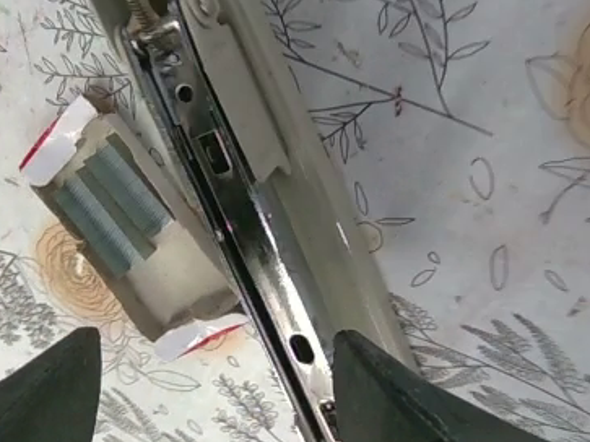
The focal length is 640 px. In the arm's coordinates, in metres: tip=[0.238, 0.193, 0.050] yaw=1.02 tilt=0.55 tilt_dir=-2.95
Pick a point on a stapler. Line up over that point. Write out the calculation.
Stapler: pixel (221, 111)
Where the gripper would land: (245, 303)
Error right in the image ≈ -0.007 m
Error up in the image ≈ 0.050 m
Image right, in the arm's axes = (cos(yaw), sin(yaw)) = (cos(1.02), sin(1.02)) = (0.523, 0.852)
Image up, in the arm's axes = (-sin(yaw), cos(yaw)) = (-0.852, 0.523)
Move = error right × image right + error up × image up = -0.007 × (0.523, 0.852) + 0.050 × (-0.852, 0.523) = (-0.046, 0.020) m
Target = tip + move = (0.238, 0.193) + (-0.046, 0.020) = (0.192, 0.213) m
Distance to move = √((-0.046)² + 0.020²) = 0.050 m
Lined up before moving (within 0.02 m)? 0.050 ≥ 0.02, so no
